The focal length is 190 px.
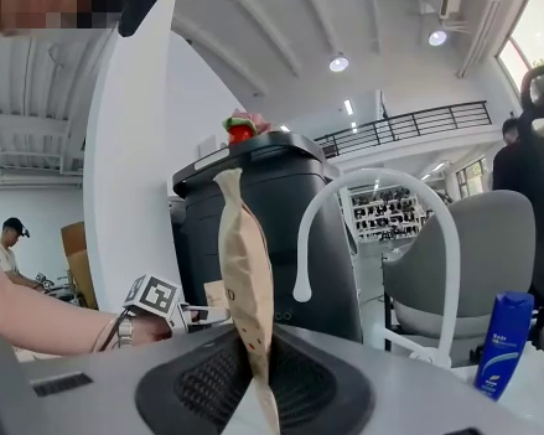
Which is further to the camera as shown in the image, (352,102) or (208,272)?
(352,102)

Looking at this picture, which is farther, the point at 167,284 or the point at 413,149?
the point at 413,149

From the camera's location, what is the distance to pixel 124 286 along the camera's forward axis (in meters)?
0.408

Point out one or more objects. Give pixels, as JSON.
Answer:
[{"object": "brown paper packet", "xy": [244, 275]}]

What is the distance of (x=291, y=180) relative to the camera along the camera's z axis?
0.494 m

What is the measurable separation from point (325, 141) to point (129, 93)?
6.303 meters

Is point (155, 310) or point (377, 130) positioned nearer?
point (155, 310)

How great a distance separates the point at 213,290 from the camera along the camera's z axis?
385 millimetres

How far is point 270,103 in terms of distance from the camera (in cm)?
582.6

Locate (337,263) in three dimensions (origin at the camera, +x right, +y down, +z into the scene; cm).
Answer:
(17.8, 12.2, 48.3)

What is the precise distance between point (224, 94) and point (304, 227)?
3129mm

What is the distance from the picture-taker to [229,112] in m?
2.613

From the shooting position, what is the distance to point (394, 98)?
4.546 m

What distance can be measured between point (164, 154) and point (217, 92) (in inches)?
99.00

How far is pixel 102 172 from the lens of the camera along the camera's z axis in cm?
40.4

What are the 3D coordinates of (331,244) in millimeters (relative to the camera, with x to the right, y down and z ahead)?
(158, 71, 482)

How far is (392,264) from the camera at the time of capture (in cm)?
48.5

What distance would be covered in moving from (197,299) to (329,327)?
17.64 inches
